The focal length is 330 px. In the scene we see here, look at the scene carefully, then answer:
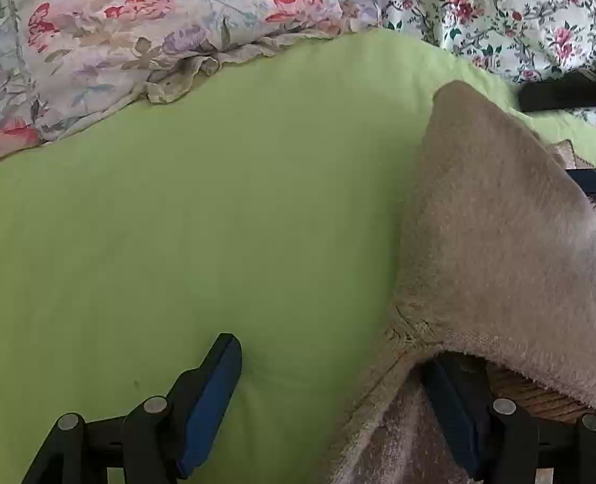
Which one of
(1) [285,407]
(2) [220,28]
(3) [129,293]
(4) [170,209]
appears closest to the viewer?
(1) [285,407]

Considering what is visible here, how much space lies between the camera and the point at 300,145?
206 mm

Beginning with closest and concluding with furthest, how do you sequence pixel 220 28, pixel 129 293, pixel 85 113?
pixel 129 293
pixel 85 113
pixel 220 28

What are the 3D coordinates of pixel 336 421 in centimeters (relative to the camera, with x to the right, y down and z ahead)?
(1.2, 6.3, 10.3)

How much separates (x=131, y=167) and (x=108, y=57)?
11.6cm

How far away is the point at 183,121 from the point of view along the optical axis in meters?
0.220

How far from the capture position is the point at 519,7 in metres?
0.257

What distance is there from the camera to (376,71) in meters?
0.279

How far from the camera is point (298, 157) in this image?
198mm

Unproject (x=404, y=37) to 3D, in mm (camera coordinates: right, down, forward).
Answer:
(128, -263, 342)

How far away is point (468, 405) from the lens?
0.067 meters

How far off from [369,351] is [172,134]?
18.8cm

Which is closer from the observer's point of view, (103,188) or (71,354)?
(71,354)

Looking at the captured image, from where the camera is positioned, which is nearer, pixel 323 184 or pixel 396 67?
pixel 323 184

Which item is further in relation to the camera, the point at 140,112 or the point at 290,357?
the point at 140,112

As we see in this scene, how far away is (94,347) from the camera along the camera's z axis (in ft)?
0.386

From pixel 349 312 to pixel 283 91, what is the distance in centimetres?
19.4

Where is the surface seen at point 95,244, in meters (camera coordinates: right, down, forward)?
(-0.109, 0.001, 0.152)

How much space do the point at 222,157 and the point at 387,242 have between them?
4.42 inches

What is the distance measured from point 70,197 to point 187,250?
3.90 inches

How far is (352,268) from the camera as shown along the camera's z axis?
0.149 metres

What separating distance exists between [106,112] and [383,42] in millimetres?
302

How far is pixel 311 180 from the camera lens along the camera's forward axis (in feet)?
0.607
